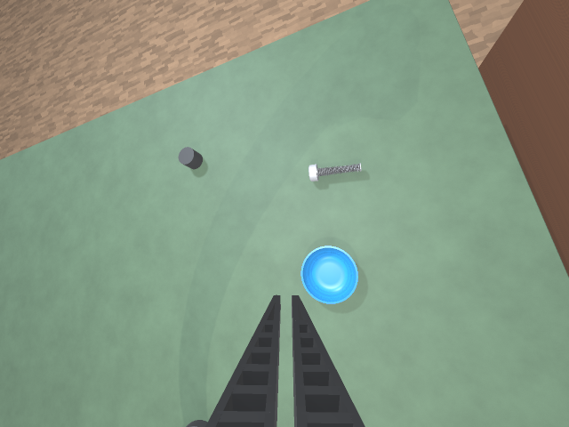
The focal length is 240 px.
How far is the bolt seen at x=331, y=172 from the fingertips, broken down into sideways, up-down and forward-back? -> 0.079 m right, 0.031 m up, 0.316 m forward
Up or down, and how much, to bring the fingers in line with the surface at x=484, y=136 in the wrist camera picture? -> 0.090 m up
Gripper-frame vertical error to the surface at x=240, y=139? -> 0.087 m up
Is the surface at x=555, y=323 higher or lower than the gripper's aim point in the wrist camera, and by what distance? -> 0.153 m down
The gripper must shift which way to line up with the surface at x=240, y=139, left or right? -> left
